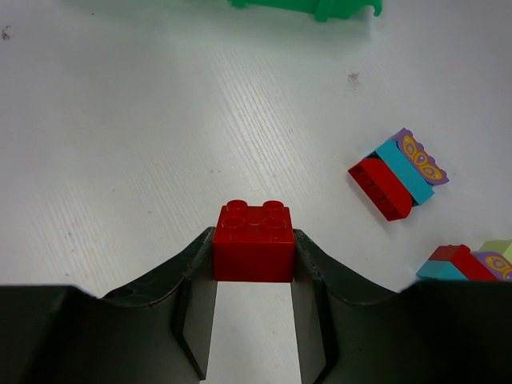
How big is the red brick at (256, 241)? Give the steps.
Real size ≈ 3.1 cm
Endpoints: (213, 240), (293, 242)
Size in the image = sqrt((293 - 213)^2 + (242 - 240)^2) = 80 px
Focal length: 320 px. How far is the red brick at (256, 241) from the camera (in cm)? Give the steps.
Depth = focal length * real size / size in the image = 320 * 3.1 / 80 = 12.4 cm
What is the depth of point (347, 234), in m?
0.297
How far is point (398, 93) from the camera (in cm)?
32.9
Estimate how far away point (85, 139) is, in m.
0.297
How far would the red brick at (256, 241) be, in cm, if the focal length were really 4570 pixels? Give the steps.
Depth = focal length * real size / size in the image = 4570 * 3.1 / 80 = 177.1 cm
